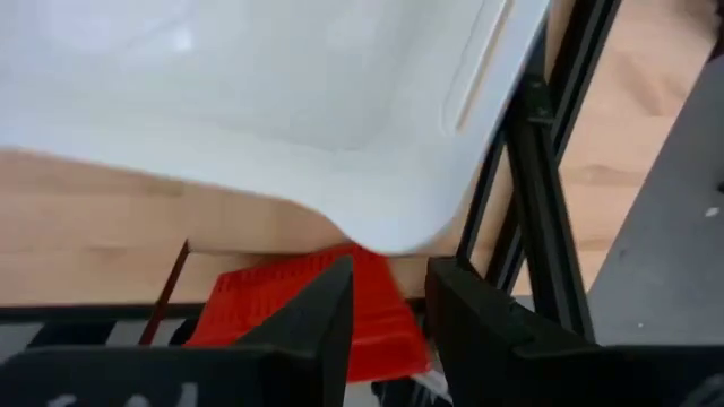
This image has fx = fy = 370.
Q: Work out how much the end effector should move sideways and vertically to point at the red basket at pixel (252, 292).
A. right by 3.3 inches, down by 3.5 inches
B. right by 3.3 inches, up by 3.5 inches
C. left by 3.3 inches, down by 3.5 inches
D. left by 3.3 inches, up by 3.5 inches
A: C
Q: Going 2.8 inches along the direction the fingers point: short of the red basket still?
A. No
B. Yes
A: B
